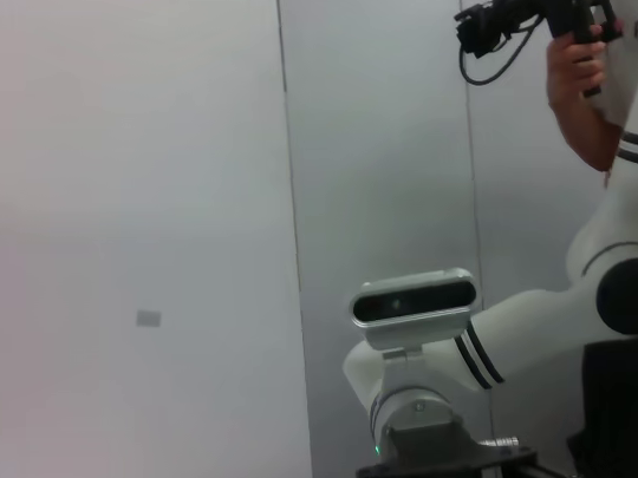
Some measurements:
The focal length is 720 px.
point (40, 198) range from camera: 85 cm
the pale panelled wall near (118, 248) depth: 88 cm
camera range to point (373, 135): 140 cm
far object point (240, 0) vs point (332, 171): point (332, 171)
